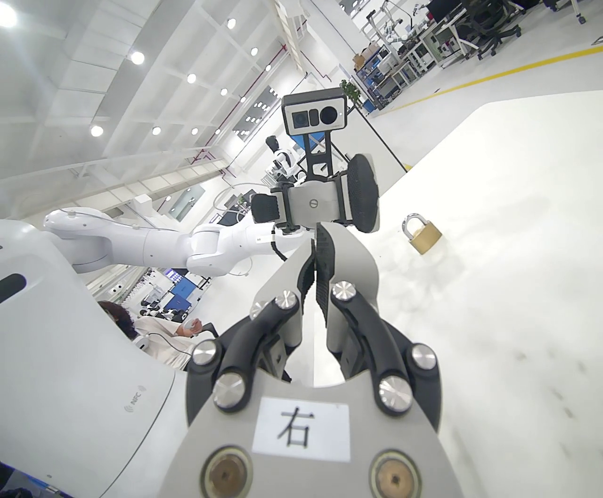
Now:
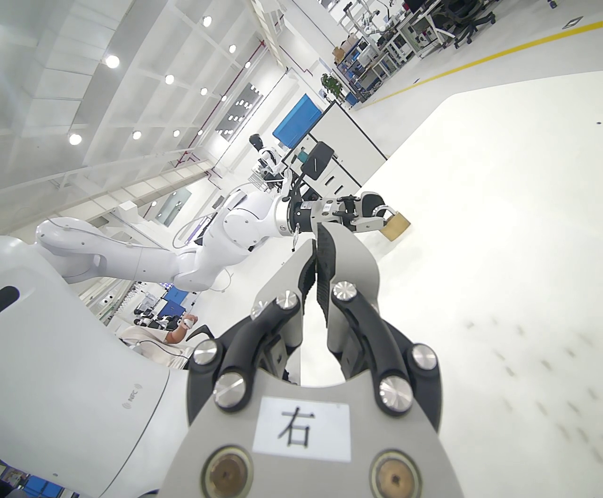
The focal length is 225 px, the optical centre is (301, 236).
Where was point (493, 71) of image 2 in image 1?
[519, 84]
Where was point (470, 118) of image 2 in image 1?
[508, 127]
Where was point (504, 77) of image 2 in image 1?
[529, 90]
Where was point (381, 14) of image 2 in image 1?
[404, 23]
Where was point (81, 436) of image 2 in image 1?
[80, 436]
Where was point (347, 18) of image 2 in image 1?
[370, 26]
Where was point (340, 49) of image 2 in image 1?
[361, 56]
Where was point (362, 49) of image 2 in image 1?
[382, 57]
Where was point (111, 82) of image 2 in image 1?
[135, 78]
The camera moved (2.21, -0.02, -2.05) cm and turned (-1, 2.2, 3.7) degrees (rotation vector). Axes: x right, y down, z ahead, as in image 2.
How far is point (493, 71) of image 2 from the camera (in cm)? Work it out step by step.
Same point in image 1: (519, 84)
Lens distortion: too large to triangulate
Depth by eye: about 188.7 cm
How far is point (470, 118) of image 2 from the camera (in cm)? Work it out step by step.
Same point in image 1: (508, 127)
Lens distortion: too large to triangulate
Depth by eye: about 40.9 cm
